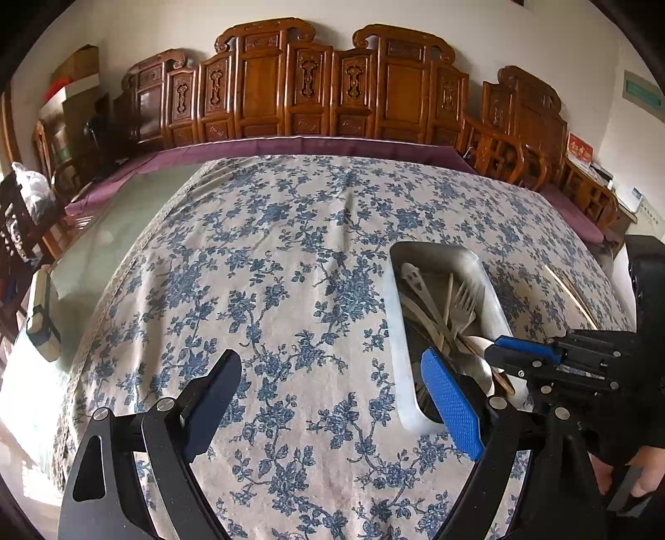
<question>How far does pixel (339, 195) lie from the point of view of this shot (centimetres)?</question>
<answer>Close to 46.4cm.</answer>
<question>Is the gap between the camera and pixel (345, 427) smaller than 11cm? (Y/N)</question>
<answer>N.</answer>
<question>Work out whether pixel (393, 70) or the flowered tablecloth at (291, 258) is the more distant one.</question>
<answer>Pixel (393, 70) is deeper.</answer>
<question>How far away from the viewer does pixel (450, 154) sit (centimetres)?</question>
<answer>Roughly 101.5cm from the viewpoint.</answer>
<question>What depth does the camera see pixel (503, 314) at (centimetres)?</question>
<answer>The depth is 22.6cm.</answer>
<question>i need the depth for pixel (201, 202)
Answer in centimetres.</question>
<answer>Roughly 44.4cm from the viewpoint.</answer>
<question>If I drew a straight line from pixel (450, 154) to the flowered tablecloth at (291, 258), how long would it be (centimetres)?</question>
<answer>Somewhere around 108.1cm.</answer>
